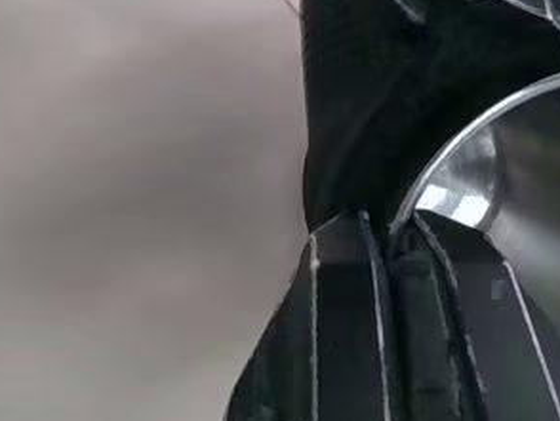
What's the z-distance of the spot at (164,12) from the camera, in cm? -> 23.8
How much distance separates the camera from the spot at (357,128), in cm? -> 9.0
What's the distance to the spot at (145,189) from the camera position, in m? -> 0.195
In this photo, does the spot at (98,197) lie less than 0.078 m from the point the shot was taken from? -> no
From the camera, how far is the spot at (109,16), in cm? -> 22.4
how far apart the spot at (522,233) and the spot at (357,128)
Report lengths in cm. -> 6.2
